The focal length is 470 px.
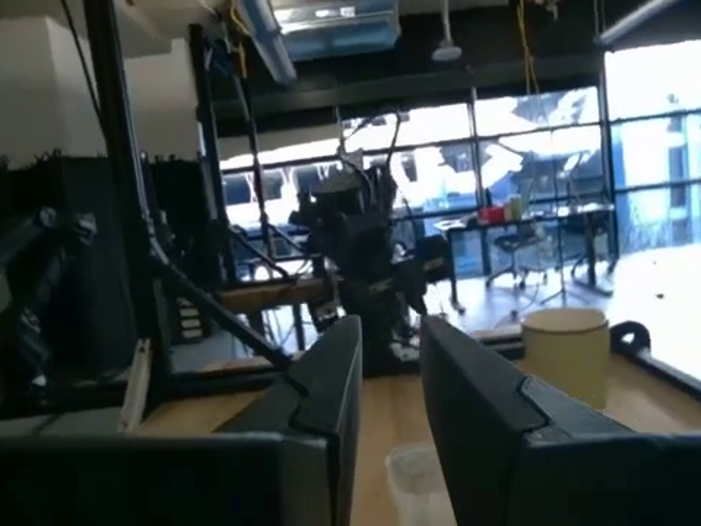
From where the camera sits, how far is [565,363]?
51.2 cm

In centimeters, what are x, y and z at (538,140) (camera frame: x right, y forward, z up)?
(177.5, 446.9, 115.3)

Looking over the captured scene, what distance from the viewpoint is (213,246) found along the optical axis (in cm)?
242.2

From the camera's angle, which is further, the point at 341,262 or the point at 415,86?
the point at 415,86

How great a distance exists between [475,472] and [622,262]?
5.10 m

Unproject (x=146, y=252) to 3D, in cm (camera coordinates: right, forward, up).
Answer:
(-31.8, 74.7, 1.7)

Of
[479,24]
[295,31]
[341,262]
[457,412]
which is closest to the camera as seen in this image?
[457,412]

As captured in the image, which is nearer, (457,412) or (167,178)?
(457,412)

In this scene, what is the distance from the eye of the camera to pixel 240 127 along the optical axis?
4320 millimetres

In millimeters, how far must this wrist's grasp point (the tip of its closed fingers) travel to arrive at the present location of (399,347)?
679

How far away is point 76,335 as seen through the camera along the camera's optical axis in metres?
3.08

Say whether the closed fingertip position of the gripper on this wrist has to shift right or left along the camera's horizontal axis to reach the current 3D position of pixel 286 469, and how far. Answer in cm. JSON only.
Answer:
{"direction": "left", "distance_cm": 1.6}

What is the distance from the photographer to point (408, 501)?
360mm

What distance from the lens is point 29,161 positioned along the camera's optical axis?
362.1cm

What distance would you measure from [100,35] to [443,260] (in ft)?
1.92

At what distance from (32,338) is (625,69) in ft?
16.66

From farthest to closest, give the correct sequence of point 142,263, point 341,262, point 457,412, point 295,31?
point 295,31
point 142,263
point 341,262
point 457,412

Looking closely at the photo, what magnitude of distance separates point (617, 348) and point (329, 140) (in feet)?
13.59

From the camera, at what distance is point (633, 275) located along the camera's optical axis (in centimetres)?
426.9

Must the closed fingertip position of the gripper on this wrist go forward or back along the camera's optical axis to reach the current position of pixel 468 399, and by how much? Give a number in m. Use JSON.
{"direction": "back", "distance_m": 0.031}

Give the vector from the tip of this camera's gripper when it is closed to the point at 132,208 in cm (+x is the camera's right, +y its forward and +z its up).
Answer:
(-34.7, 62.6, 10.2)

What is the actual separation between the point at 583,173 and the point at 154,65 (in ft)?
12.91

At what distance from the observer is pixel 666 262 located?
14.294 feet

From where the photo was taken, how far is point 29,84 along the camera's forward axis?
359.1cm

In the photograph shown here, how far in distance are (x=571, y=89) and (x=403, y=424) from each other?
467.7 cm

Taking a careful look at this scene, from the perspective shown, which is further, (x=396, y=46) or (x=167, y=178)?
(x=396, y=46)

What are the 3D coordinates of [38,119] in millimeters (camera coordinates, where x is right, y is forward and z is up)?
(-2371, 3610, 1096)
